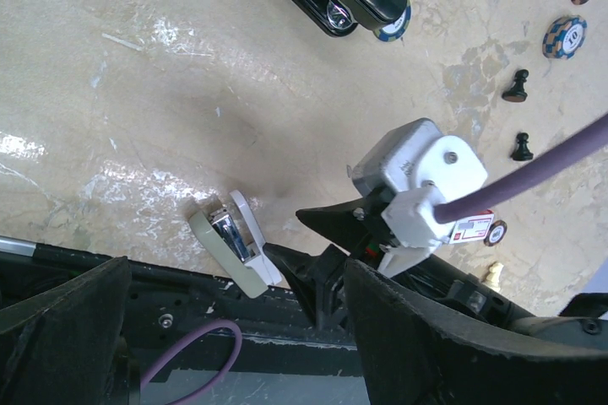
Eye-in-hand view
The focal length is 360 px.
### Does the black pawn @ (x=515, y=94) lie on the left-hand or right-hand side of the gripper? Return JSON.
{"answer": "right"}

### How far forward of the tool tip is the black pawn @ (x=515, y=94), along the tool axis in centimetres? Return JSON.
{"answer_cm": 26}

